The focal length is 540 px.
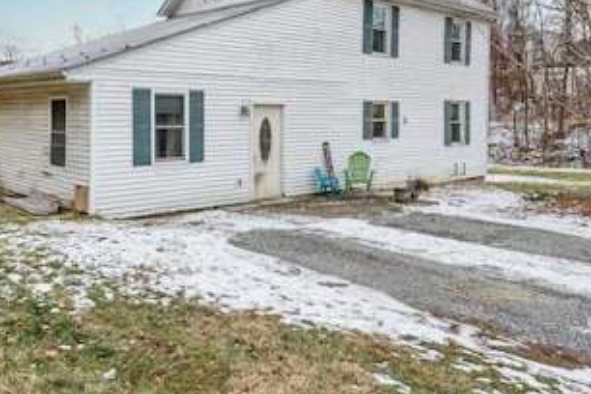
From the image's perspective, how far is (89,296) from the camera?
16.8ft

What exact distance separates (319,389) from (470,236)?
5643mm

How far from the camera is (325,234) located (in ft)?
27.4

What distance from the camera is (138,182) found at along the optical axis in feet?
30.7

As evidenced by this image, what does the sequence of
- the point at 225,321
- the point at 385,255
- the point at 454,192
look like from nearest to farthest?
the point at 225,321 < the point at 385,255 < the point at 454,192

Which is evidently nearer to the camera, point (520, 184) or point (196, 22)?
point (196, 22)

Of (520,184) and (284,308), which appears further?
(520,184)

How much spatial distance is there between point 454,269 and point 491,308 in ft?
4.20

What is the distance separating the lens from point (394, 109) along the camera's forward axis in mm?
13669

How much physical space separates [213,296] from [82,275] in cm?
152

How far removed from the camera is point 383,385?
3692mm

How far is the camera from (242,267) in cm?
636

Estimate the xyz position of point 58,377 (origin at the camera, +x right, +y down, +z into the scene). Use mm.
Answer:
(-1516, 1127, 3559)

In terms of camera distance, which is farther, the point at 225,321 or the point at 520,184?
the point at 520,184

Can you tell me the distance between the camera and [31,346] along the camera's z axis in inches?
157

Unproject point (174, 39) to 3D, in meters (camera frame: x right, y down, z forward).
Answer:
(-2.16, -2.81, 9.27)

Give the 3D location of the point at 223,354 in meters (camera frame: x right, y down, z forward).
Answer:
(-0.53, 1.10, 4.04)

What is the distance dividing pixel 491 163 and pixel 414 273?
67.4 ft

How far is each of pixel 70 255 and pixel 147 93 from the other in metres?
3.66

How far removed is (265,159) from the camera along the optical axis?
1130 cm

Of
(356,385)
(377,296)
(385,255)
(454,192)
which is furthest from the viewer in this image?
(454,192)

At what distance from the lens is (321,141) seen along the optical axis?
12.2m

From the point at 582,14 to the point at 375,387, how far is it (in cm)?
959
